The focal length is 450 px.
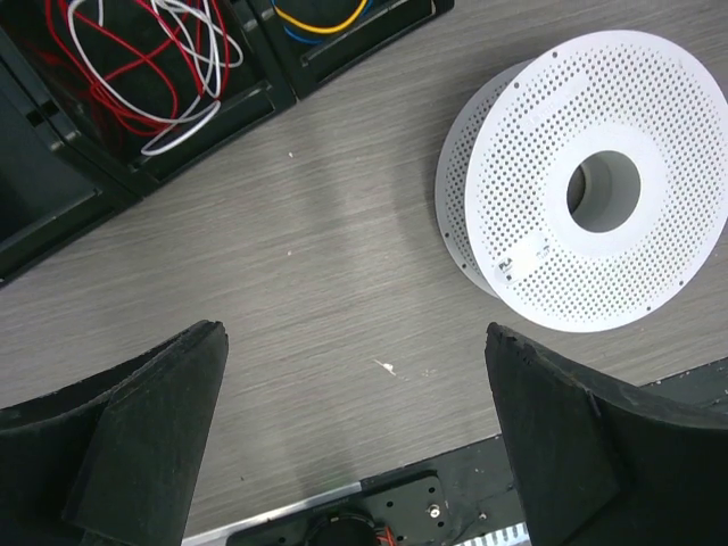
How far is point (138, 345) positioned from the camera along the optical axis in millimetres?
343

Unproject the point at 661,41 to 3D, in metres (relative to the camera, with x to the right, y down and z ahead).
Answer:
(0.187, -0.148, 0.279)

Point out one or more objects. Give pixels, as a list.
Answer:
- cable [322, 30]

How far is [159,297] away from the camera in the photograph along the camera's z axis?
1.104 feet

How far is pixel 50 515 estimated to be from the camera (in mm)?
66

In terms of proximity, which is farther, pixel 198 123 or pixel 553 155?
pixel 553 155

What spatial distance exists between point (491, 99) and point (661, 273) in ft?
0.577

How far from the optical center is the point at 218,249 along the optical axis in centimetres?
33.5

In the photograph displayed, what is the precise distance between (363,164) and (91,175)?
0.178 m

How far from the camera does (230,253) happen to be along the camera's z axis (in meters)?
0.337

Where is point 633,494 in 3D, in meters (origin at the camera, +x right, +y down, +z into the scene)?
(0.042, 0.034, 0.069)

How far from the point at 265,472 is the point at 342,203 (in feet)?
0.787

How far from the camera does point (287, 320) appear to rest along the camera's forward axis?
355 mm

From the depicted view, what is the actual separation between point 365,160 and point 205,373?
0.241 metres

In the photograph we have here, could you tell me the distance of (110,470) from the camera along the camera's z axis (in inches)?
3.14

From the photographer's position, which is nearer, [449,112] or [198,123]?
[198,123]

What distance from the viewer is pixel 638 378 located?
0.418 meters
